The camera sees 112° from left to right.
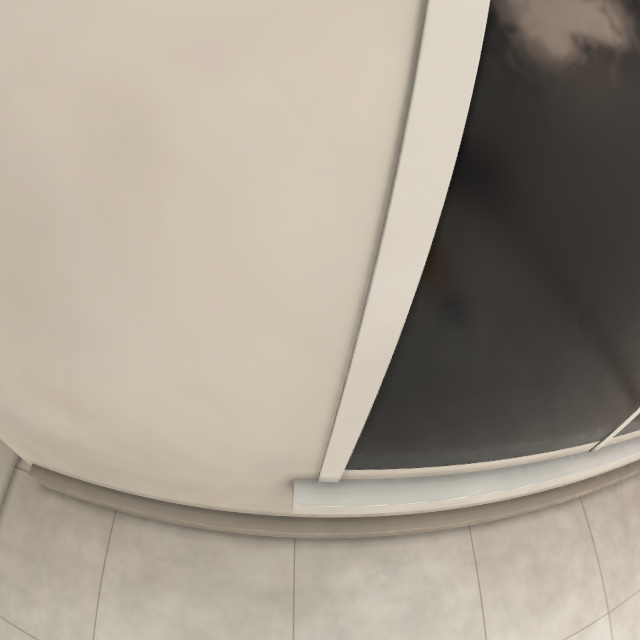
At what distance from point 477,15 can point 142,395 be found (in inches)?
21.96

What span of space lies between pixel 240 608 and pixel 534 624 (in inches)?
38.42

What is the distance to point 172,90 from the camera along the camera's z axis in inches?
6.98

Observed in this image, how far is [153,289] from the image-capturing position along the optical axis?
0.296 metres

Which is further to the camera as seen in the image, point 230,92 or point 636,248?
point 636,248

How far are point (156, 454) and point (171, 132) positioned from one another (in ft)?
1.917

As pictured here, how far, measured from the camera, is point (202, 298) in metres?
0.305

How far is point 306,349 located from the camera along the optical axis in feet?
1.159

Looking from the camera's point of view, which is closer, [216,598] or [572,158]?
[572,158]

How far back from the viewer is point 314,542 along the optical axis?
852 millimetres

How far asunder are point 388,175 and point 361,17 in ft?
0.398

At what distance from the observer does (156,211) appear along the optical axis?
0.793 ft

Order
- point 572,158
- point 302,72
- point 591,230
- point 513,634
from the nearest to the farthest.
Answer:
1. point 302,72
2. point 572,158
3. point 591,230
4. point 513,634

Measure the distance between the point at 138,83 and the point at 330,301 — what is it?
9.93 inches

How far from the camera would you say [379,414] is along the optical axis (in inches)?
17.53

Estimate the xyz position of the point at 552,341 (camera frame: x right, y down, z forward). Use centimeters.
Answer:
(30.4, 2.8, 35.4)

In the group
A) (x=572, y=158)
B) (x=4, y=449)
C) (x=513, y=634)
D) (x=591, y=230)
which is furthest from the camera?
(x=4, y=449)

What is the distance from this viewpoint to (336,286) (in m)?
0.298

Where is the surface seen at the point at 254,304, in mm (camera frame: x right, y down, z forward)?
(-63, -15, 311)

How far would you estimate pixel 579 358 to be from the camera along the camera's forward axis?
1.253 feet

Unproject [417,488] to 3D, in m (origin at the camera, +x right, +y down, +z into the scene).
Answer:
(0.205, 0.355, 0.609)

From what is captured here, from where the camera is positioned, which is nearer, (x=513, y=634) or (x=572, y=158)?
(x=572, y=158)

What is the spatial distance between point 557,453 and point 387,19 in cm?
92.4
